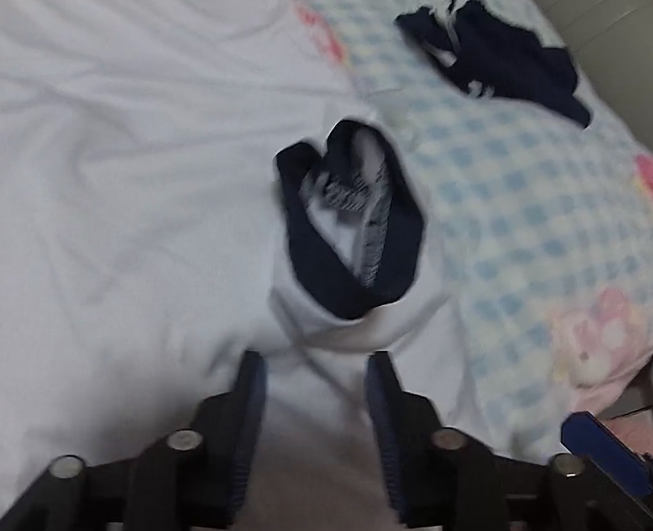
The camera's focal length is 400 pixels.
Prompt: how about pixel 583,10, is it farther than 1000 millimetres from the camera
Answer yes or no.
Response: no

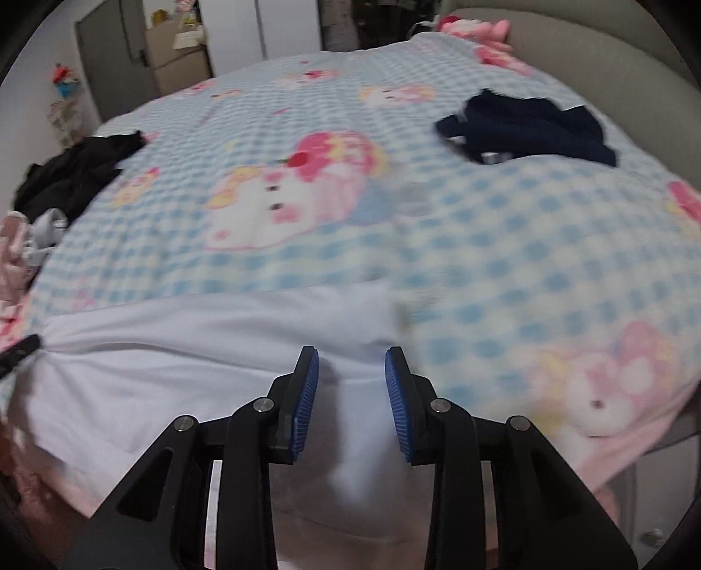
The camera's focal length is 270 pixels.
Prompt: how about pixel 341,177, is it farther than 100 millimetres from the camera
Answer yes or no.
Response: yes

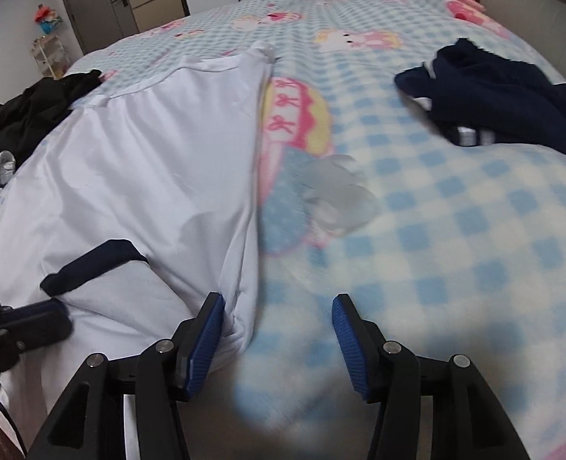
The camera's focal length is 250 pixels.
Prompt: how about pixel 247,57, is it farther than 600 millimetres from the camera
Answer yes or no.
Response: no

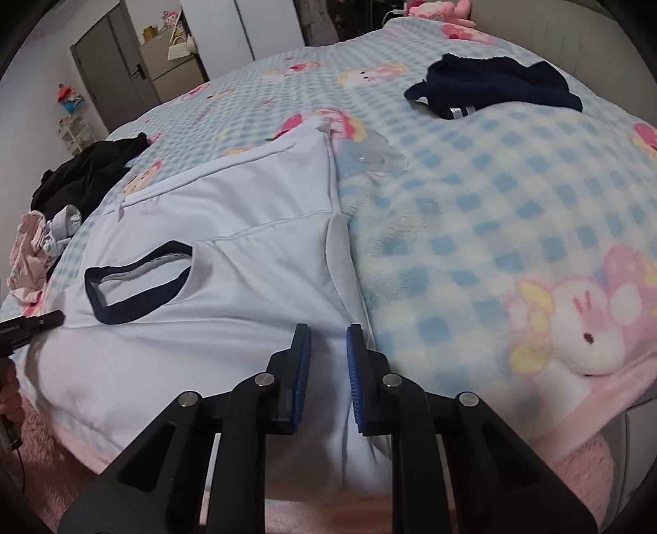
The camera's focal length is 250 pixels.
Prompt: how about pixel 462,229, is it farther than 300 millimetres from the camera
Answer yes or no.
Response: no

